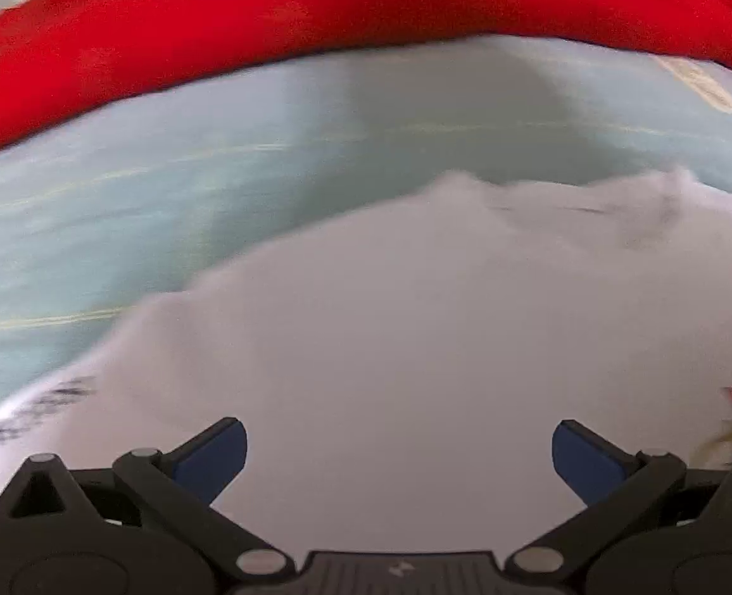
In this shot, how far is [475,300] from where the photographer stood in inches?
8.72

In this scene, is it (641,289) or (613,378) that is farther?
(641,289)

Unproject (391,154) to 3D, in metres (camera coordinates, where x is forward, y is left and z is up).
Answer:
(0.314, -0.016, 0.098)

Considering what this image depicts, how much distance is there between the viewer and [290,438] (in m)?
0.183

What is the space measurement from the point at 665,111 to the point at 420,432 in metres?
0.406

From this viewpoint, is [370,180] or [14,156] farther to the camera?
[14,156]

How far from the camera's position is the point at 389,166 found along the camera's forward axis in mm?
305

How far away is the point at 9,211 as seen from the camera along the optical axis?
0.326 meters

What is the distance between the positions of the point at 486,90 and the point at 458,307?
247 millimetres

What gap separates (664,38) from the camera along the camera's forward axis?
1.489 ft

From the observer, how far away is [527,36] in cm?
46.7

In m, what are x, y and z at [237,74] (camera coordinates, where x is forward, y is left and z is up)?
(0.426, 0.133, 0.224)

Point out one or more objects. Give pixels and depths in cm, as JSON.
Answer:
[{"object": "pale blue-green striped bed sheet", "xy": [152, 182], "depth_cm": 31.9}]

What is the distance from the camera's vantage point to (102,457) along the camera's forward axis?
181 mm

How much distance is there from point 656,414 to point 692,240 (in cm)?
13.3

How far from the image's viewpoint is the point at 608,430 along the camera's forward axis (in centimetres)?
17.4

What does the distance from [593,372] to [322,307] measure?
129 millimetres

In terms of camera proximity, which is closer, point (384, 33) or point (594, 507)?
point (594, 507)
